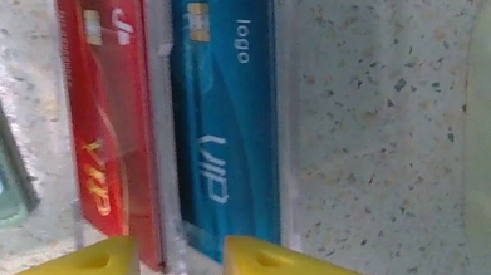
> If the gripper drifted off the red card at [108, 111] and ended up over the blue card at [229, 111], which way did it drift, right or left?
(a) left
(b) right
(b)
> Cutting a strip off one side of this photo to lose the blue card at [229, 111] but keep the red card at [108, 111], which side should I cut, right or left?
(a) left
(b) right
(b)
